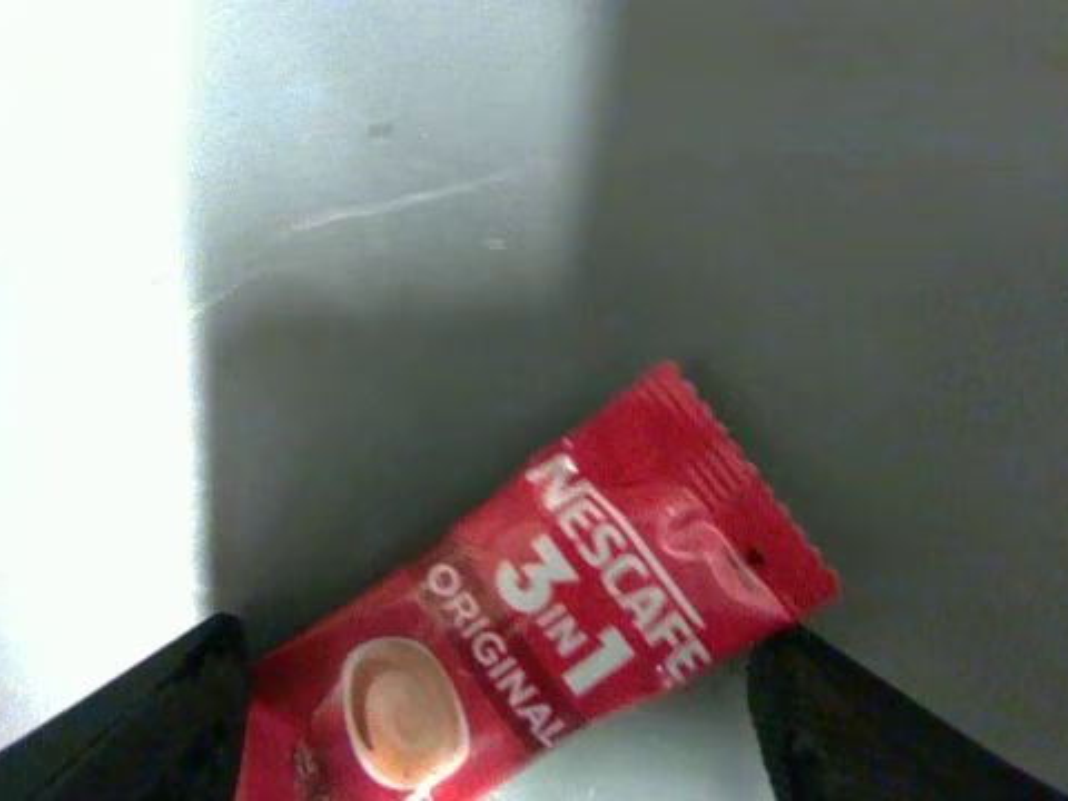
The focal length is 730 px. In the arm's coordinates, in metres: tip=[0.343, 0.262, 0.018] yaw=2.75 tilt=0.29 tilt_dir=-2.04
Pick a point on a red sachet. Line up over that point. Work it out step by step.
Red sachet: pixel (630, 564)
Spot straight below the gripper: (487, 657)
Offset right in the picture ≈ 0.016 m
Offset up in the picture ≈ 0.017 m
Picture right, in the arm's axes = (cos(yaw), sin(yaw)) = (cos(2.75), sin(2.75)) = (-0.924, 0.382)
Picture up, in the arm's axes = (-sin(yaw), cos(yaw)) = (-0.382, -0.924)
Move = offset right · picture right + offset up · picture up = 0.016 · (-0.924, 0.382) + 0.017 · (-0.382, -0.924) = (-0.021, -0.010) m
Goal = tip + move = (0.343, 0.262) + (-0.021, -0.010) = (0.322, 0.252) m
Distance to move = √((-0.021)² + (-0.010)²) = 0.023 m
Lined up already (within 0.02 m)? 0.023 ≥ 0.02, so no
